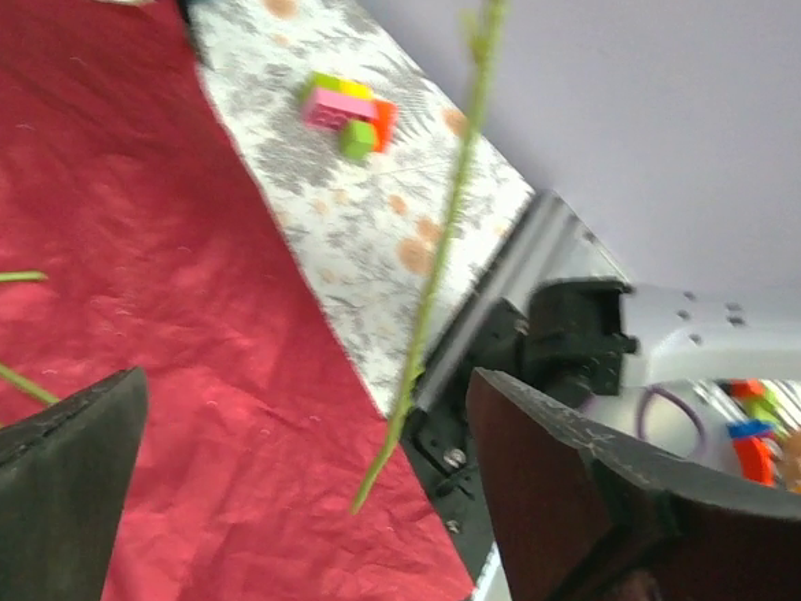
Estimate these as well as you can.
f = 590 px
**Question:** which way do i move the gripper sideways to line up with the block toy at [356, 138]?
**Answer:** right

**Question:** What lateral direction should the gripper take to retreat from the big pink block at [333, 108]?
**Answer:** left

